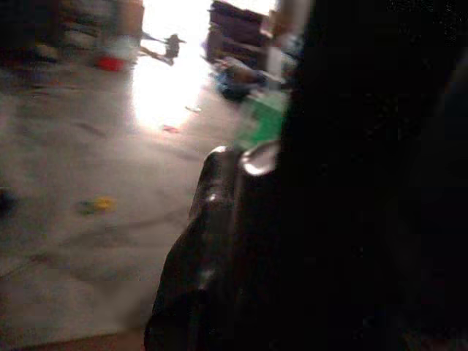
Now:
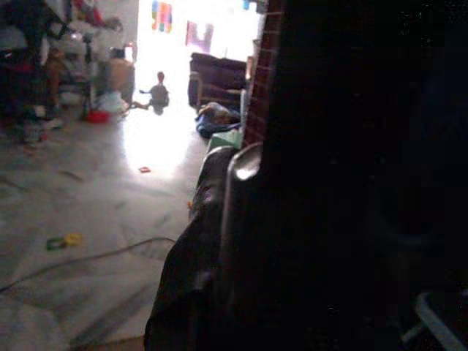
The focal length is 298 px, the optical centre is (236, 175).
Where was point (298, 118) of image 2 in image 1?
out of view
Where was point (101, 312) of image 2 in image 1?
[151, 288]
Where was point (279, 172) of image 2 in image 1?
moved
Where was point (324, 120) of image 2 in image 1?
out of view
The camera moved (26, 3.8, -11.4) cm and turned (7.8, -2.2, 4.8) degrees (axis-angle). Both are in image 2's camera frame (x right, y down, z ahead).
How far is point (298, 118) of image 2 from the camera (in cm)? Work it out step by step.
Same point in image 1: out of view, so can't triangulate
Estimated depth ≈ 5.7 cm
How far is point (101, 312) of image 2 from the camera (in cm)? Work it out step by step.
Same point in image 1: (151, 288)
Lens distortion: small
Without the rotation = (151, 288) rotated by (-7.8, 2.2, -4.8) degrees = (170, 343)
Disparity in x = 170 - 101 = 69 px
Pixels from centre = 170 - 236 = -66 px
Depth = (focal length * move right - pixels from centre * move ahead) / disparity = (298 * 26 - (-66) * (-11.4)) / 69 = (7748 - 752.4) / 69 = 6995.6 / 69 = 101.4 cm
